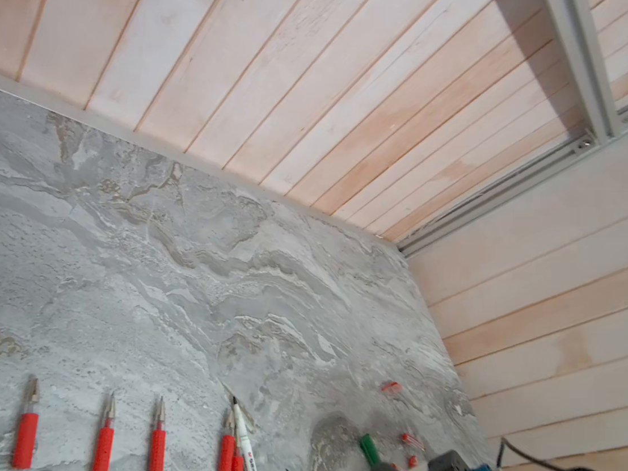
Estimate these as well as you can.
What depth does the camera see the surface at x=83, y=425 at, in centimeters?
22.2 centimeters.
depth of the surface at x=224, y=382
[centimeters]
33.9 centimeters.
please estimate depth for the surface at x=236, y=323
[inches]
15.3 inches.
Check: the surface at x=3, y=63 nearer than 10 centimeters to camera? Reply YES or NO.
NO.
